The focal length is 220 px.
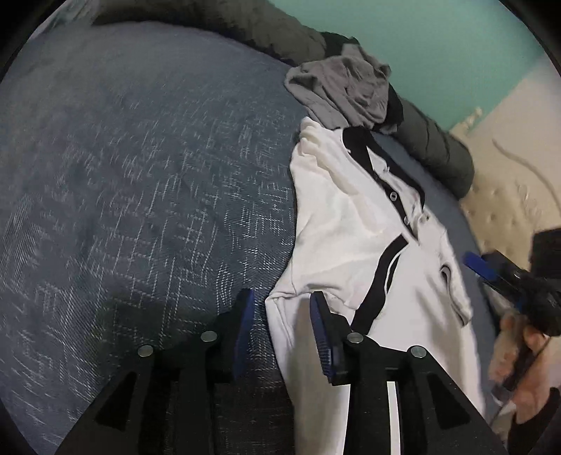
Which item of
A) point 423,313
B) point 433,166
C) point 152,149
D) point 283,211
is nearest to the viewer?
point 152,149

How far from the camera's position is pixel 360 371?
5.7 centimetres

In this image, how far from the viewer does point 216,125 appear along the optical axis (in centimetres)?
17.3

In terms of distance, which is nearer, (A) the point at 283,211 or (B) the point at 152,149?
(B) the point at 152,149

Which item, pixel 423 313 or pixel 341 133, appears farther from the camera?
pixel 341 133

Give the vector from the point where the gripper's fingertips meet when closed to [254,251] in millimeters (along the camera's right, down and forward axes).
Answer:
(-15, -27, 1)

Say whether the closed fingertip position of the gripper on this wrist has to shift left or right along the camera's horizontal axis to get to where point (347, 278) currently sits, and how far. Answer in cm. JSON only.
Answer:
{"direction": "right", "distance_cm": 4.7}

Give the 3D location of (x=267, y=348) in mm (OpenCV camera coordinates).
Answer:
(-7, 59, 105)

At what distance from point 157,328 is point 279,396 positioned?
0.07 metres

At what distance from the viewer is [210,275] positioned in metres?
0.11

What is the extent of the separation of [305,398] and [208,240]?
0.10 metres

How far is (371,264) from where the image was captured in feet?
0.55

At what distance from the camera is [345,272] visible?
146 mm

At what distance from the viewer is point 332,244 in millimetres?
156

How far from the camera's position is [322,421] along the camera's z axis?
88 millimetres

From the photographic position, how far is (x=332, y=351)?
0.07 meters

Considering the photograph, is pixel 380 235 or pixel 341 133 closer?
pixel 380 235

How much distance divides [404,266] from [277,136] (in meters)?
0.20

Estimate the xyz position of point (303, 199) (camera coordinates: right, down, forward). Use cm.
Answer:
(1.8, -3.1, 17.1)

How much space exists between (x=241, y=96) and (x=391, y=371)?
29.9cm

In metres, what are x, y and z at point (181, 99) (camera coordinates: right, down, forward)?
(-0.099, -0.141, 0.168)

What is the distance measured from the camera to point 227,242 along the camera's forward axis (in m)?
0.12

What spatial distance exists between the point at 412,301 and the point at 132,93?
361 mm

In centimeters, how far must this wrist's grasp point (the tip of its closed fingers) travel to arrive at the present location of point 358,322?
5.9

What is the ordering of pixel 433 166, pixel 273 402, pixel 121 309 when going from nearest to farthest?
pixel 121 309 < pixel 273 402 < pixel 433 166

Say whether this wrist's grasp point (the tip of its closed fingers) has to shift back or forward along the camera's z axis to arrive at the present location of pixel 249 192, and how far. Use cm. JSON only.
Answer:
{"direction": "forward", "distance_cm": 2.3}

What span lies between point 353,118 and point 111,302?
0.57m
